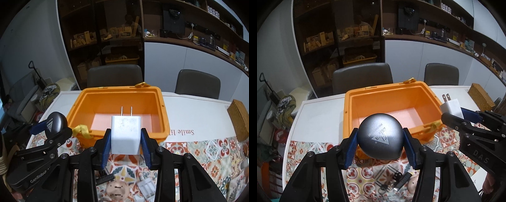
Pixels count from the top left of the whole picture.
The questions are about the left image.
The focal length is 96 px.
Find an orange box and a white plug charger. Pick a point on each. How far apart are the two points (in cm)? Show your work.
Orange box: pixel (162, 115), depth: about 24.1 cm
White plug charger: pixel (125, 135), depth: about 10.3 cm
Difference in the image plane: about 9.6 cm
Depth difference = 24.1 - 10.3 = 13.8 cm
Total distance = sqrt(difference in the image plane^2 + depth difference^2) = sqrt(9.6^2 + 13.8^2) = 16.8 cm
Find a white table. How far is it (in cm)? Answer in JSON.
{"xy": [194, 105], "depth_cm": 43.1}
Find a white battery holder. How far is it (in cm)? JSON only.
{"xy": [147, 187], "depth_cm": 21.5}
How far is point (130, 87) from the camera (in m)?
0.335
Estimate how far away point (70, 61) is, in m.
0.904
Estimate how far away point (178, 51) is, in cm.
64.7
